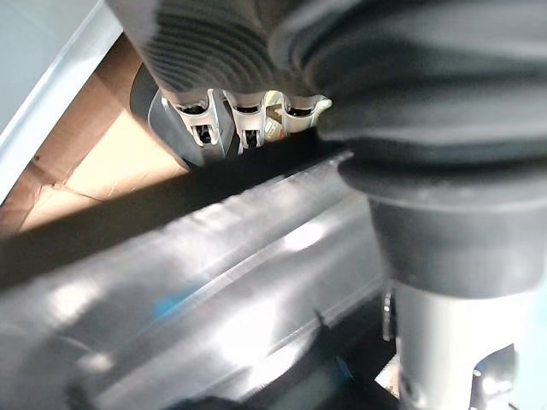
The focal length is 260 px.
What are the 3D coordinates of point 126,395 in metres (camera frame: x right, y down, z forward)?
(-0.078, 0.091, 0.129)

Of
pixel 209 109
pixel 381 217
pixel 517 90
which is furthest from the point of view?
pixel 209 109

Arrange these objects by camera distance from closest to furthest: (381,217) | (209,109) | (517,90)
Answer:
(517,90) → (381,217) → (209,109)

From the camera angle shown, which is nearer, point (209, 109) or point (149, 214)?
point (149, 214)

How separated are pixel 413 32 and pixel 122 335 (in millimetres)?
112

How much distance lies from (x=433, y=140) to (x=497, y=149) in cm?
1.2

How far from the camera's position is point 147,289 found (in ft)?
0.249

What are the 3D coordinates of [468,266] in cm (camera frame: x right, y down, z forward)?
(4.3, 1.2, 5.9)

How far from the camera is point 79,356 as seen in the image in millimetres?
79

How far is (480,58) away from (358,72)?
0.074 ft

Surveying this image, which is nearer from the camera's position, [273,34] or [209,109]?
[273,34]

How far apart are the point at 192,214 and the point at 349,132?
0.046 meters

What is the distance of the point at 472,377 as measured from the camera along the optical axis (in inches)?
3.36

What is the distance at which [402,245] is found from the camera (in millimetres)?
66

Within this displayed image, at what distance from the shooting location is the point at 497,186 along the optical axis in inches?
2.04

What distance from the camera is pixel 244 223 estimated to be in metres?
0.084

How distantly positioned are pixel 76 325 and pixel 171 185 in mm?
45

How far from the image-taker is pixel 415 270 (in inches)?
2.56

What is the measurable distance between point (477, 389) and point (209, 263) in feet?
0.395

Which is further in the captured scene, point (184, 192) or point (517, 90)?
point (184, 192)

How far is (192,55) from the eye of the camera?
0.078 m

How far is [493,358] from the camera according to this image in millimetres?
96

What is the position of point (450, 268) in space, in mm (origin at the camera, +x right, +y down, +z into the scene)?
(40, 13, 60)
